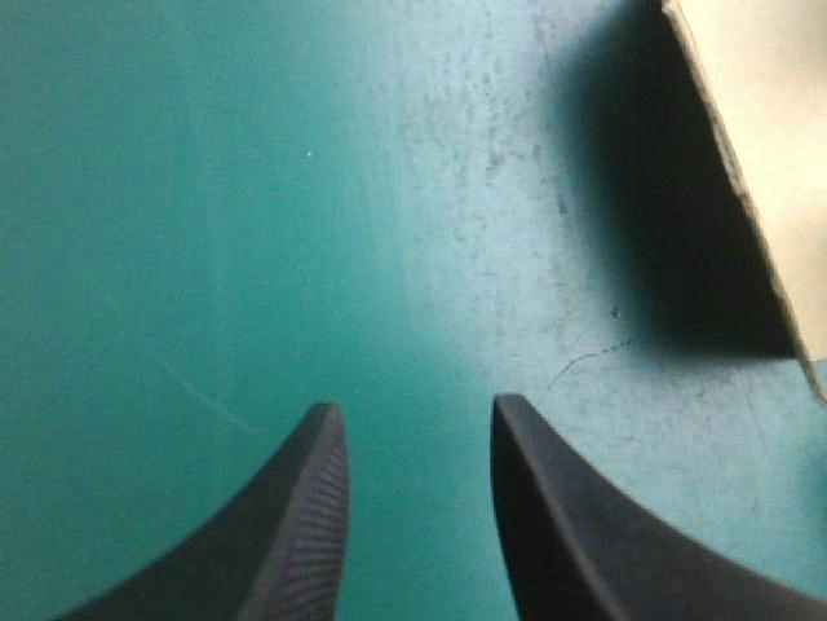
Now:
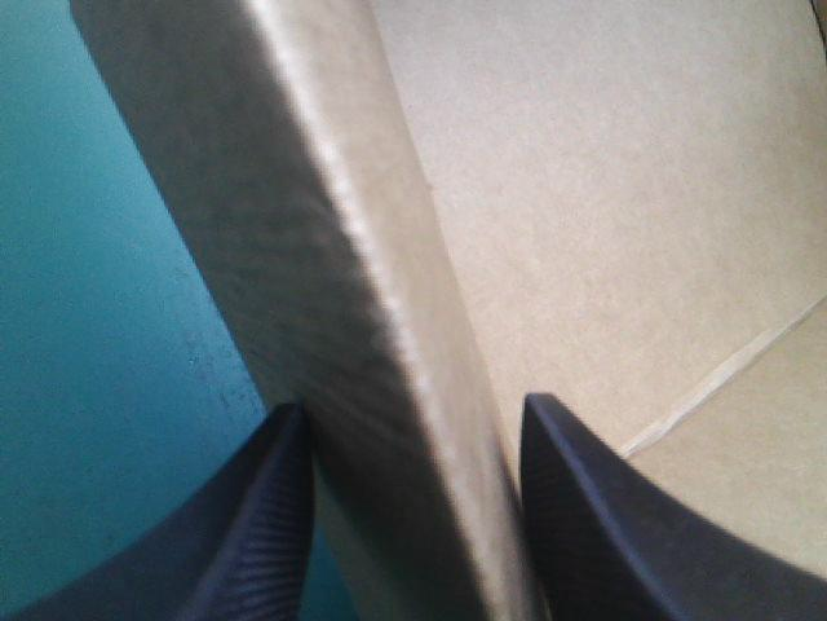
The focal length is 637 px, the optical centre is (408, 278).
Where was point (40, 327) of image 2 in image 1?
out of view
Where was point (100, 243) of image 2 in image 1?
out of view
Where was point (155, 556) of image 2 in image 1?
on the gripper
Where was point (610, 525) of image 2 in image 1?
on the gripper
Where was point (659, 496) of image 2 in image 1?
on the gripper
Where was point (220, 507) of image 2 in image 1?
on the gripper
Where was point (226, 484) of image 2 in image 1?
on the gripper
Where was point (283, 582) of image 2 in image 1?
on the gripper
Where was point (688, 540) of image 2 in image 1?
on the gripper
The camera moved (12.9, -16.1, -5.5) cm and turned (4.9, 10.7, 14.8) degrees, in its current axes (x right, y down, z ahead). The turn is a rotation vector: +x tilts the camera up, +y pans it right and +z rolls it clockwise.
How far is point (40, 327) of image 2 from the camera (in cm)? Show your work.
Same point in image 1: out of view, so can't triangulate
Depth by eye ≈ 35.5 cm
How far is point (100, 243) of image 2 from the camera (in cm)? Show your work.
Same point in image 1: out of view, so can't triangulate
Depth by eye ≈ 36.8 cm
